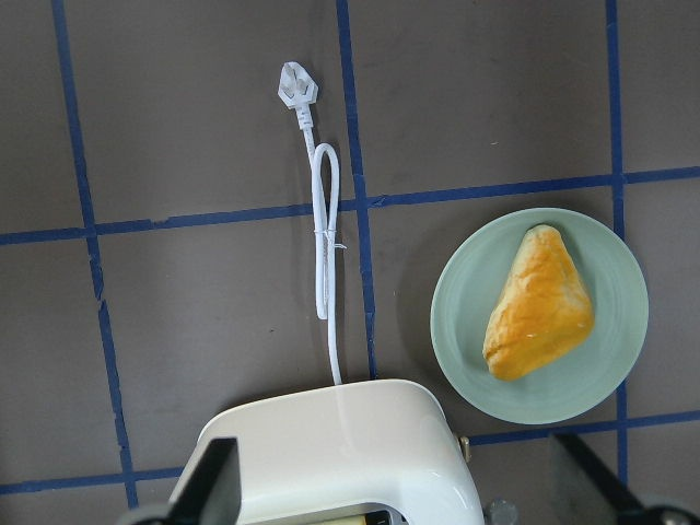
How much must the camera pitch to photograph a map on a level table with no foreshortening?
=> 8 degrees
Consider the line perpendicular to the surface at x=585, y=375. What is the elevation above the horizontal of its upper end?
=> 67 degrees
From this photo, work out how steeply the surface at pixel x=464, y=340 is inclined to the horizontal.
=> 8 degrees
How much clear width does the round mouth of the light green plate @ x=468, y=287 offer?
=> 192 mm
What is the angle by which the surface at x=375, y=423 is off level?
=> 89 degrees
